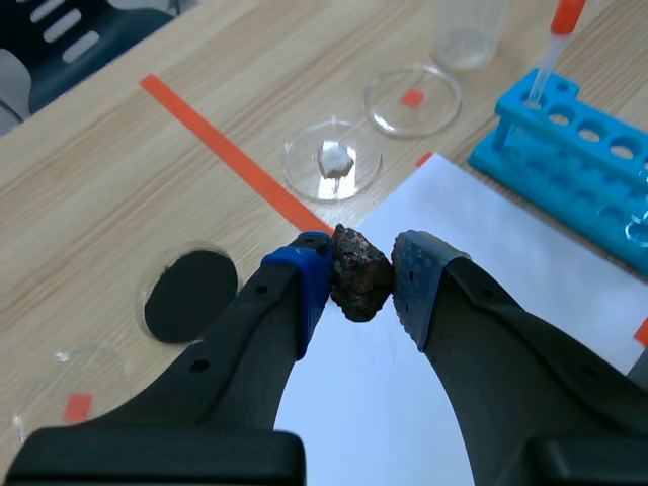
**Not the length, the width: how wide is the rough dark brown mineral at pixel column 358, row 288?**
My estimate is 2cm.

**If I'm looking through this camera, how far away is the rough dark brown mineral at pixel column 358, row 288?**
Its depth is about 13cm.

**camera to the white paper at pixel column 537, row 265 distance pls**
Its depth is about 30cm.

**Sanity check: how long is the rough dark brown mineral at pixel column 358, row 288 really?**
3cm or so.

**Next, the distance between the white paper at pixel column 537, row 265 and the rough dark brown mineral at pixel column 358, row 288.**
Approximately 22cm.

